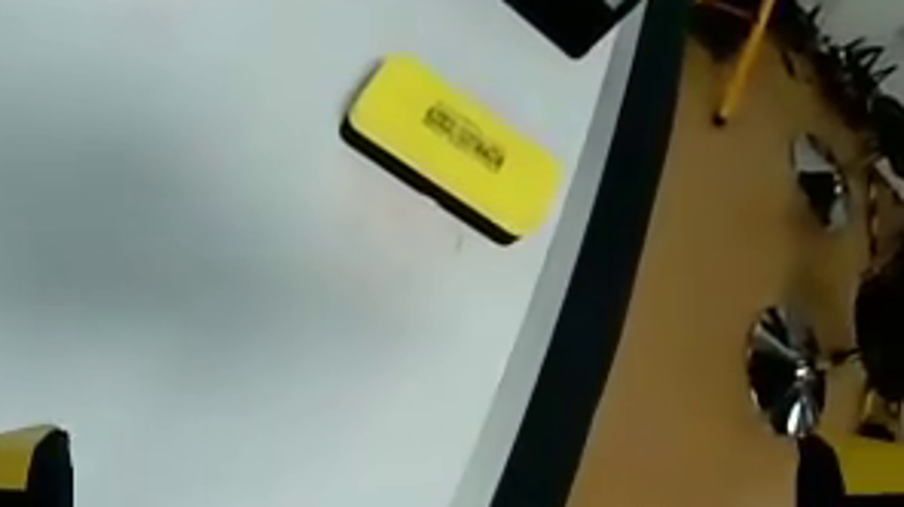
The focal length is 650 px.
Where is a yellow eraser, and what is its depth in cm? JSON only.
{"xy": [429, 132], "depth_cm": 31.5}
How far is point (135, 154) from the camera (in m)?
0.271
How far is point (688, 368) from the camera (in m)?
1.358
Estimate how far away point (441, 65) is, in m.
0.373
